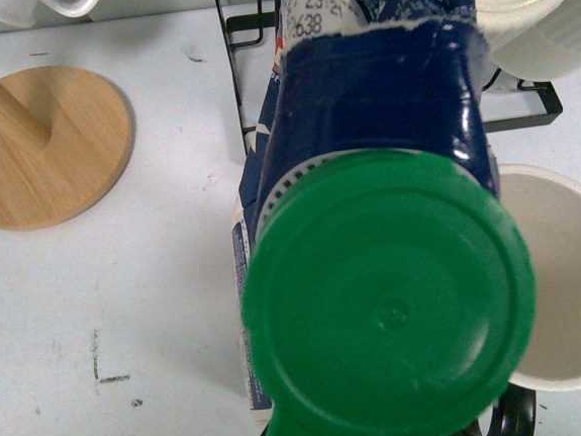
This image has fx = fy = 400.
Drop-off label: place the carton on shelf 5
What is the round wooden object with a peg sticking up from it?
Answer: It looks like a wooden stand with a round base and an upright post.
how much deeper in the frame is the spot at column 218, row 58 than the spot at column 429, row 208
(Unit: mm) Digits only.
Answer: 262
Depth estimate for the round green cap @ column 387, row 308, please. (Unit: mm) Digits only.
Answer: 57
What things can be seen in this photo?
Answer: A dark blue carton with a green cap, a round wooden stand, a black wire rack and some white cups or bowls are in view on a white surface.
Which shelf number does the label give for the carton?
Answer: Shelf 5
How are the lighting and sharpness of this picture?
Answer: The scene is fairly evenly lit, and the picture is a little soft but clear enough to make out the objects.
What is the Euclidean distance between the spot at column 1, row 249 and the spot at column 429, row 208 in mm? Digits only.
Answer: 290
